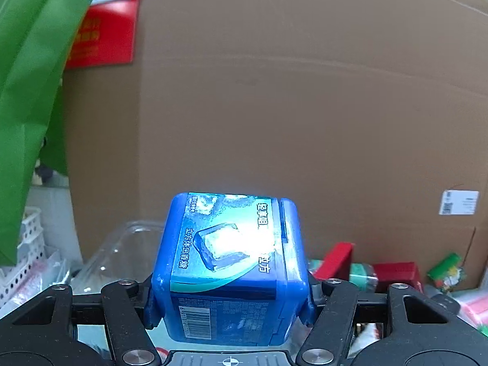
> If a printed copy of the photo were rotated by 180 degrees twice, where would the green bag at <6, 43> be, left or right?
left
> Should someone behind the camera, looking the same way, grab the green bag at <6, 43> with their right or left hand to avoid reaching across their body?
left
